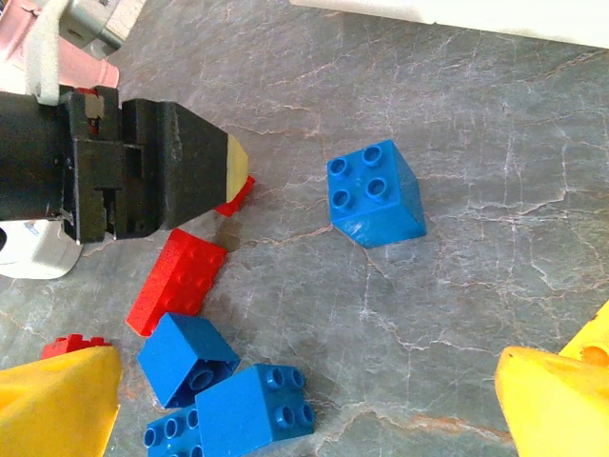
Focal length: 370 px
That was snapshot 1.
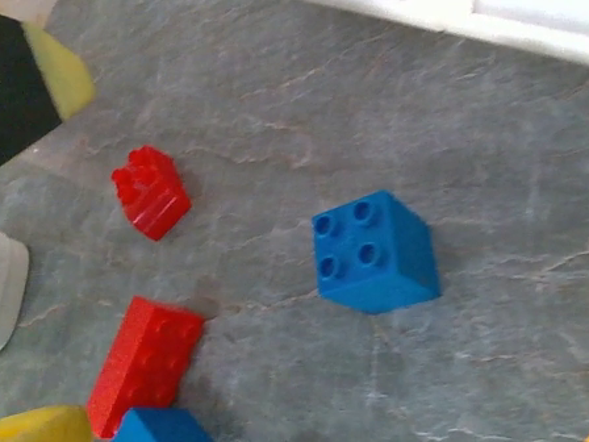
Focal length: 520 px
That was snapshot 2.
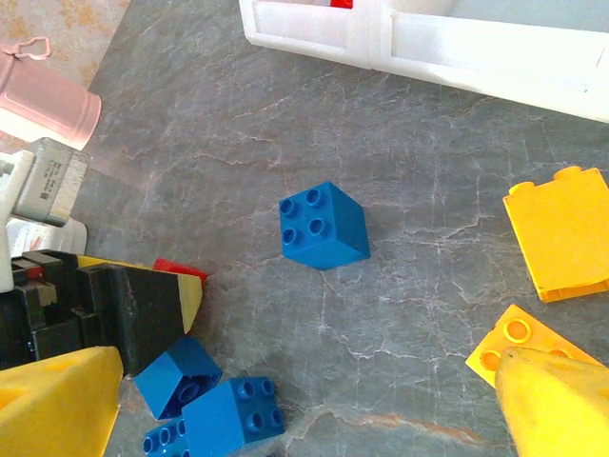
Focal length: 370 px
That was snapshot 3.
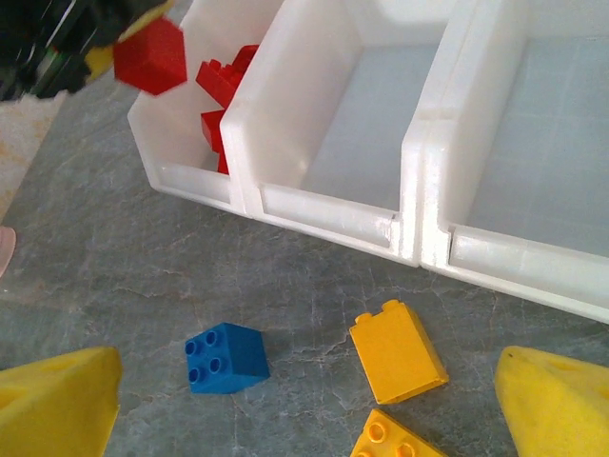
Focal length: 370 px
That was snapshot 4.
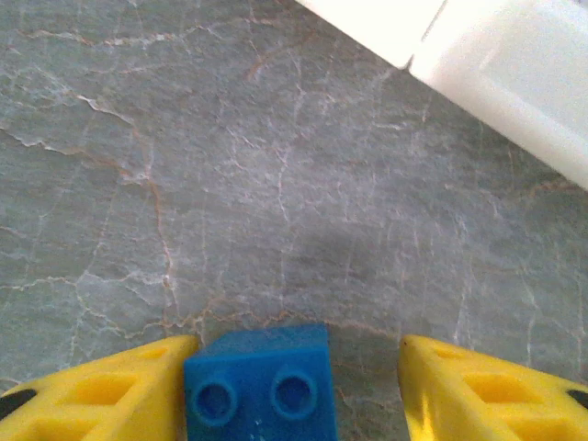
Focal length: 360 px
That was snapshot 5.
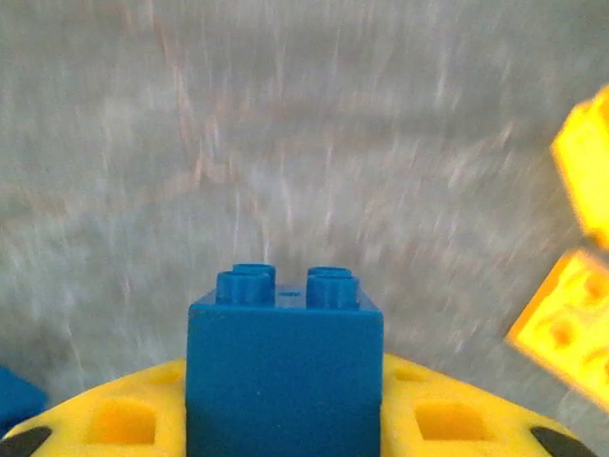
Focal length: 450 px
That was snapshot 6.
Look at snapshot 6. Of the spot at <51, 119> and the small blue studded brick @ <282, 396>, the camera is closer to the small blue studded brick @ <282, 396>.
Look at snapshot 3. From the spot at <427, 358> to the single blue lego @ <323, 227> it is eight centimetres.
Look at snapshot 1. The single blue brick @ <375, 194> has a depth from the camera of fifteen centimetres.
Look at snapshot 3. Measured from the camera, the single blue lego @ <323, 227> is seventeen centimetres away.
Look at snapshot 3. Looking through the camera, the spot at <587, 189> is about thirteen centimetres away.
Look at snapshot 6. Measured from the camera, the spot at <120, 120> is seventeen centimetres away.
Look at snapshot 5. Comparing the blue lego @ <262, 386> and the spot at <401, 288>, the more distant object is the spot at <401, 288>.
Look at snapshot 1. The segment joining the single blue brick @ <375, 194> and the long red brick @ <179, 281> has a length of thirteen centimetres.
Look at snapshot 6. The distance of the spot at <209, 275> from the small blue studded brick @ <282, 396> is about nine centimetres.
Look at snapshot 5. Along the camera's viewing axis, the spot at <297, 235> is twelve centimetres out.
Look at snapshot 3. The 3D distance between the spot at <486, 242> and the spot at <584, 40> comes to nine centimetres.
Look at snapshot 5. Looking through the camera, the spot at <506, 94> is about nine centimetres away.
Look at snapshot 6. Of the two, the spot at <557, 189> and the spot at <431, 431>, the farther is the spot at <557, 189>.
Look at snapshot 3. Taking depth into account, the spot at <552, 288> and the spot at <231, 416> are fifteen centimetres apart.
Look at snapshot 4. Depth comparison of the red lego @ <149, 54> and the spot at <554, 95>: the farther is the spot at <554, 95>.
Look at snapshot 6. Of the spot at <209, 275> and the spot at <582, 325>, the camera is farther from the spot at <209, 275>.
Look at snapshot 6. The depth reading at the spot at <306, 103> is sixteen centimetres.
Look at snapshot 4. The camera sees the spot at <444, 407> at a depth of nineteen centimetres.
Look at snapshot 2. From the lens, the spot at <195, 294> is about twenty-eight centimetres away.
